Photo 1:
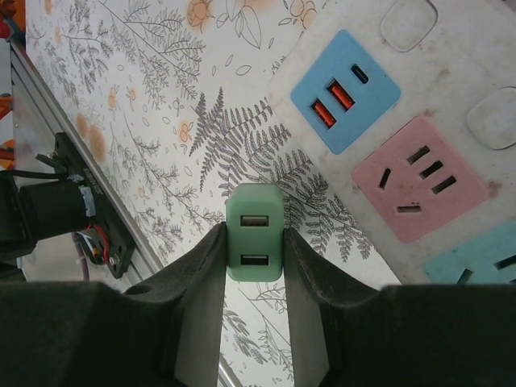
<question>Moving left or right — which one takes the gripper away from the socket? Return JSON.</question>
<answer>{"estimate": "left"}</answer>
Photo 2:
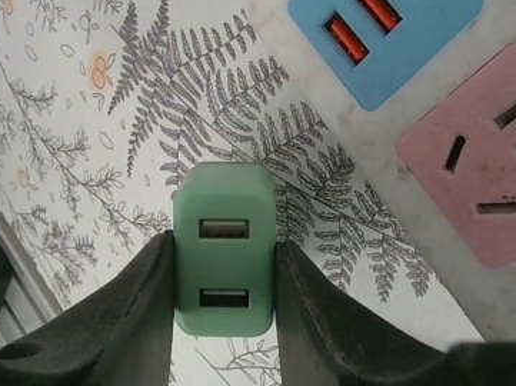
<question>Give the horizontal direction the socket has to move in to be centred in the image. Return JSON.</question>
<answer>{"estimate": "left"}</answer>
